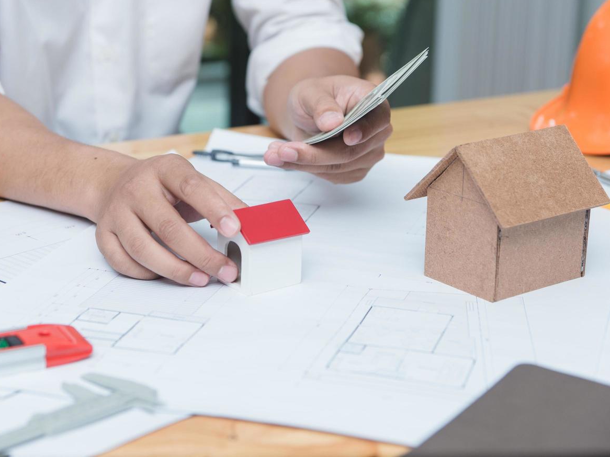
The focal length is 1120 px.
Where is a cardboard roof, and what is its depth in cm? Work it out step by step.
Position in the image: (524, 175)
Endpoints: (431, 170), (598, 183)
Span in the image = √((598 - 431)² + (183 - 170)²) = 168 px
Real span ≈ 13.3 cm
Distance = focal length · real span / span in the image = 1120 · 13.3 / 168 = 88.7 cm
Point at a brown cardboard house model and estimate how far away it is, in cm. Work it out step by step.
Position in the image: (508, 213)
Endpoints: (424, 261), (590, 169)
Span in the image = √((590 - 424)² + (261 - 169)²) = 190 px
Real span ≈ 15.1 cm
Distance = focal length · real span / span in the image = 1120 · 15.1 / 190 = 89.0 cm
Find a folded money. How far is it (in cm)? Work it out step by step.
Position in the image: (372, 98)
Endpoints: (304, 143), (429, 50)
Span in the image = √((429 - 304)² + (143 - 50)²) = 156 px
Real span ≈ 12.7 cm
Distance = focal length · real span / span in the image = 1120 · 12.7 / 156 = 91.2 cm
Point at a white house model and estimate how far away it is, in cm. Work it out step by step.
Position in the image: (266, 247)
Endpoints: (250, 294), (282, 201)
Span in the image = √((282 - 250)² + (294 - 201)²) = 98 px
Real span ≈ 7.9 cm
Distance = focal length · real span / span in the image = 1120 · 7.9 / 98 = 90.3 cm
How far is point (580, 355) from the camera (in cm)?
79.1
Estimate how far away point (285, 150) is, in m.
0.997
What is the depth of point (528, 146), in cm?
90.5
